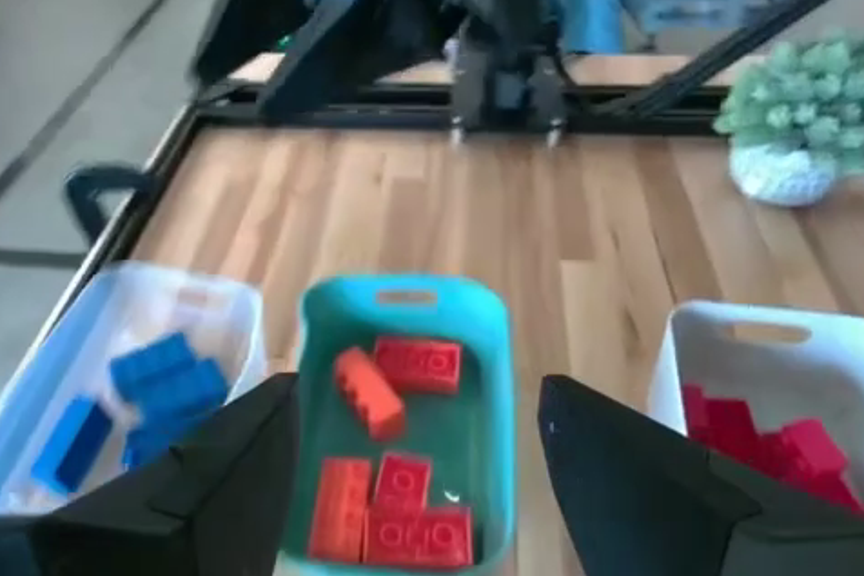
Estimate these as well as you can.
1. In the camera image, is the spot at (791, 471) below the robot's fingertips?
Yes.
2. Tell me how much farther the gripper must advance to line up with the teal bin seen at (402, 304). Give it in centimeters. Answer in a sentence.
Ignoring sideways offset, the teal bin seen at (402, 304) is ahead of the fingertips along the tool axis by 30.8 cm.
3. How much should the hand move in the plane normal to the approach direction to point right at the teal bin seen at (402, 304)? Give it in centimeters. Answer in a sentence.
The alignment correction needed for the teal bin seen at (402, 304) in the end effector's frame is 0.7 cm right and 9.4 cm down.
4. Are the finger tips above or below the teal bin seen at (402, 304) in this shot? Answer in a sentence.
In the shot, the finger tips are below the teal bin seen at (402, 304).
